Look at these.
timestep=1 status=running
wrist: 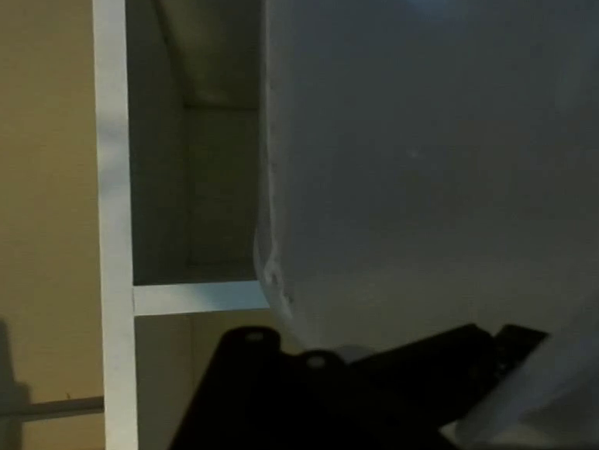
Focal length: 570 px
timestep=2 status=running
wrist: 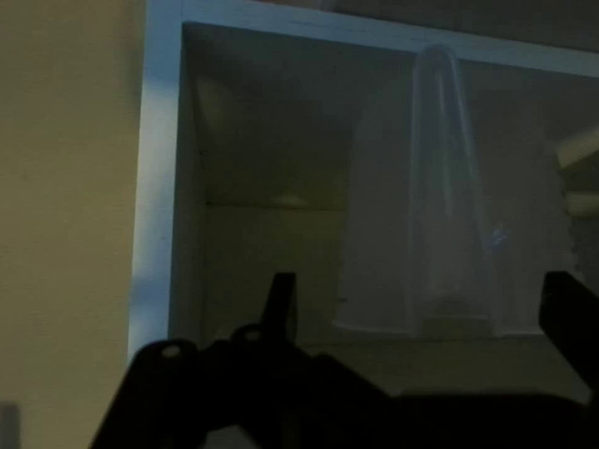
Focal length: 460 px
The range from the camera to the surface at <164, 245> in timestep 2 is 17.9 cm.
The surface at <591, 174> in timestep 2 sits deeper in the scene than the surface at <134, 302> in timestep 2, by 21.3 cm.
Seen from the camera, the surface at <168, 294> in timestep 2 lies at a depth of 17.6 cm.
